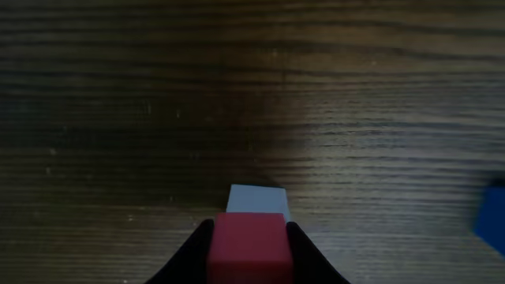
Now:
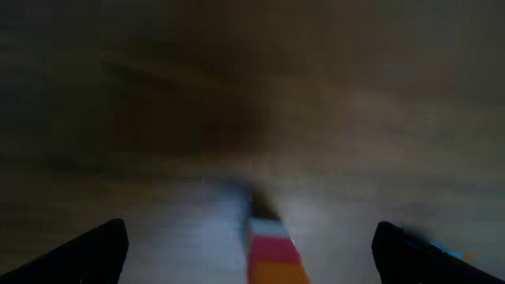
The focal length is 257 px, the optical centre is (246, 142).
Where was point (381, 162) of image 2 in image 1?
[450, 70]
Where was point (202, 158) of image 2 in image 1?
[148, 104]
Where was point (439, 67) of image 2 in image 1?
out of view
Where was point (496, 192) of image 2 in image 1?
out of view
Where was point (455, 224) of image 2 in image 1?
out of view
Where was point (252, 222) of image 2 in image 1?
[236, 190]
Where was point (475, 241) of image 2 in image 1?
out of view
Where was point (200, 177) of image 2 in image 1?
[151, 133]
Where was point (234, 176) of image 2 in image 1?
[201, 124]
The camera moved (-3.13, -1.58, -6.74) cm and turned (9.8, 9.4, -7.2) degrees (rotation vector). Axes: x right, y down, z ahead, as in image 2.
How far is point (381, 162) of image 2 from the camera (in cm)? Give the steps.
In image 1: (450, 70)
Lens distortion: small
With the camera's turn undone = (450, 70) rotated by (-9.8, -9.4, 7.2) degrees = (389, 141)
Parallax in y = 141 - 162 = -21 px
Pixels from centre = 141 - 142 = -1 px
Depth = (focal length * move down - pixels from centre * move ahead) / parallax = (257 * (-1.58) - (-1) * (-6.74)) / (-21) = (-406.06 - 6.74) / (-21) = -412.8 / (-21) = 19.7 cm
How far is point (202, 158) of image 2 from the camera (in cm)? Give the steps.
In image 1: (148, 104)
Lens distortion: small
With the camera's turn undone = (148, 104) rotated by (-9.8, -9.4, 7.2) degrees = (101, 131)
Parallax in x = 101 - 202 = -101 px
Pixels from centre = 101 - 246 = -145 px
Depth = (focal length * move right - pixels from centre * move ahead) / parallax = (257 * (-3.13) - (-145) * (-6.74)) / (-101) = (-804.41 - 977.3) / (-101) = -1781.71 / (-101) = 17.6 cm
